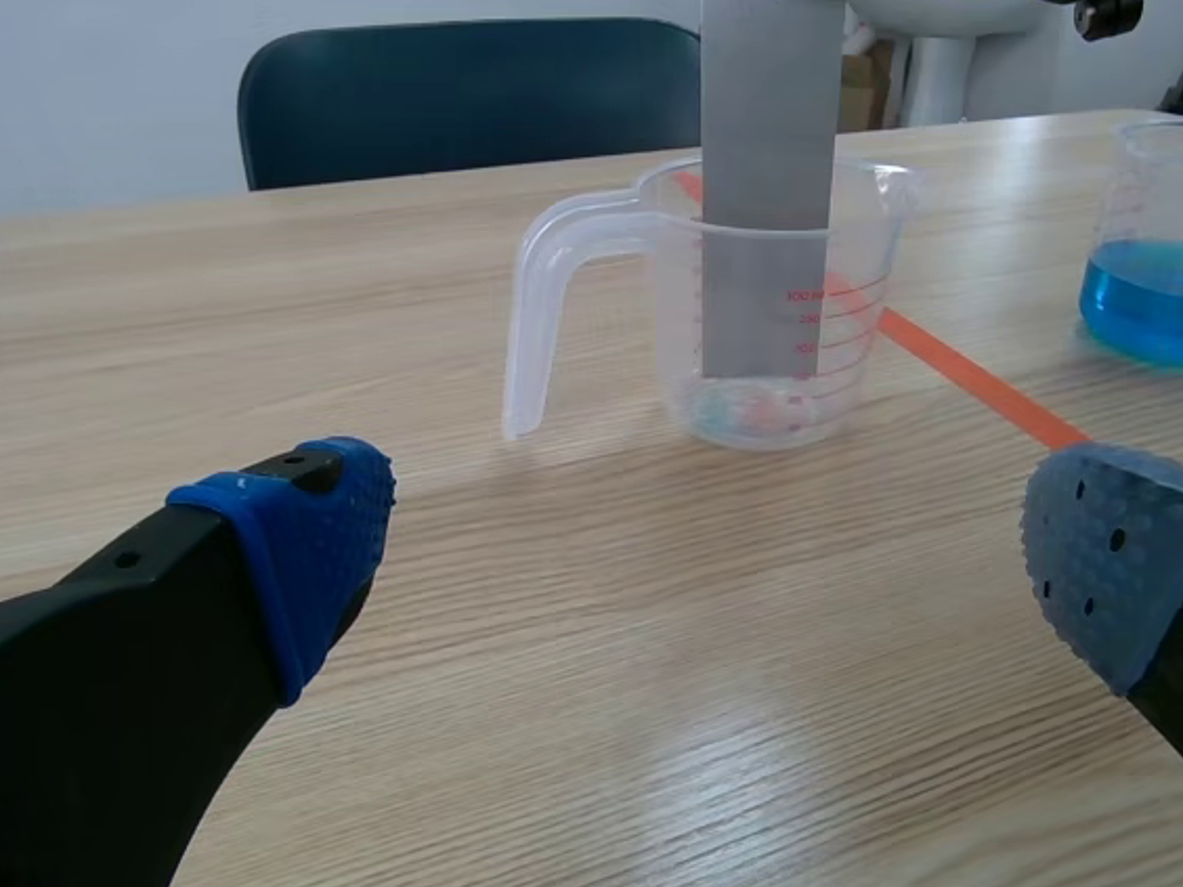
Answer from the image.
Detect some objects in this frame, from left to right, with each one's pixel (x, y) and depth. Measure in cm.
dark blue chair: [355, 103]; 62.1 cm
clear plastic measuring cup: [835, 315]; 27.4 cm

